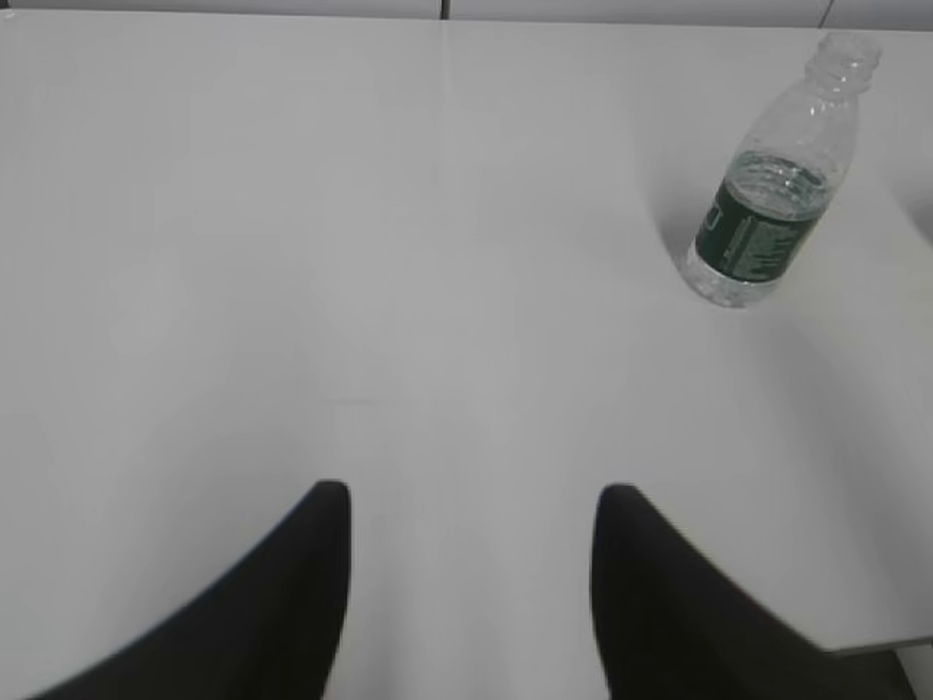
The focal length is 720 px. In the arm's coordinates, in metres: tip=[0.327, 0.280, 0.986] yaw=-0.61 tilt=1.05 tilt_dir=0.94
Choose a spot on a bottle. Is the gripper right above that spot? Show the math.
Bottle: pixel (785, 174)
Spot straight below the gripper: below the image
Gap right in the image: about 0.180 m
Gap up in the image: about 0.271 m
Image right, in the arm's axes = (cos(yaw), sin(yaw)) = (cos(-0.61), sin(-0.61)) = (0.820, -0.573)
Image up, in the arm's axes = (-sin(yaw), cos(yaw)) = (0.573, 0.820)
Move = gap right * image right + gap up * image up = 0.180 * (0.820, -0.573) + 0.271 * (0.573, 0.820) = (0.303, 0.119) m
Target = tip + move = (0.327, 0.280) + (0.303, 0.119) = (0.630, 0.399) m
Distance to move = sqrt(0.303^2 + 0.119^2) = 0.326 m
Lined up (within 0.02 m)? 0.326 >= 0.02, so no
